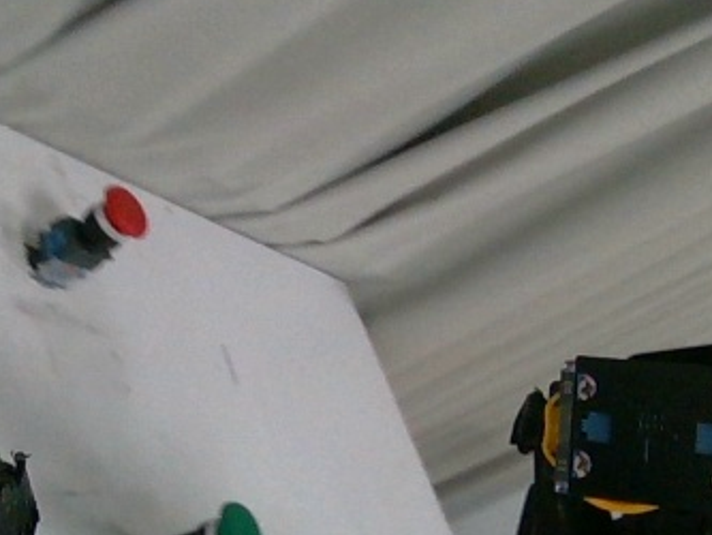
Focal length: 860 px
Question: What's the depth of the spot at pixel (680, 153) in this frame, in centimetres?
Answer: 98.0

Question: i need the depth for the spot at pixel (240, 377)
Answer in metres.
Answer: 0.721

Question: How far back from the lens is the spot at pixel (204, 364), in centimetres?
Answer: 67.8

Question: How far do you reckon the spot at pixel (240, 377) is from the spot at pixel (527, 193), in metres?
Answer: 0.420

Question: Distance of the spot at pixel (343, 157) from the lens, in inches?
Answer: 30.3

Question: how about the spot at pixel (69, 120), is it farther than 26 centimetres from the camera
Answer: yep

